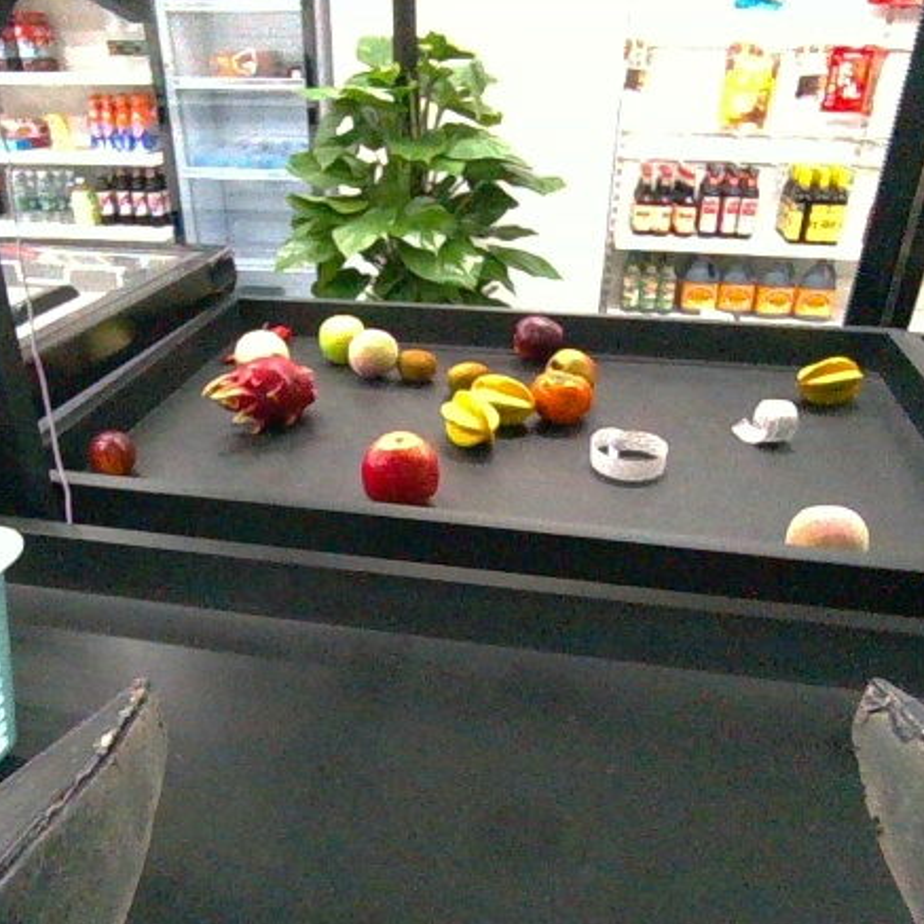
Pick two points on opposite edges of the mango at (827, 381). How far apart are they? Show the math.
Physical span ≈ 9.5 cm
Endpoints: (796, 381), (861, 381)
Apparent span = 861 - 796 = 65 px
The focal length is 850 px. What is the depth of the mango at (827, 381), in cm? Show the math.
Depth = focal length * physical span / apparent span = 850 * 9.5 / 65 = 124.2 cm
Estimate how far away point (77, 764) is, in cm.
8.1
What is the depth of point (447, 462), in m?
1.138
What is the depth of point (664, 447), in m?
1.128
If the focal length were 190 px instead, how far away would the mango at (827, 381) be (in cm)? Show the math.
Depth = focal length * physical span / apparent span = 190 * 9.5 / 65 = 27.8 cm
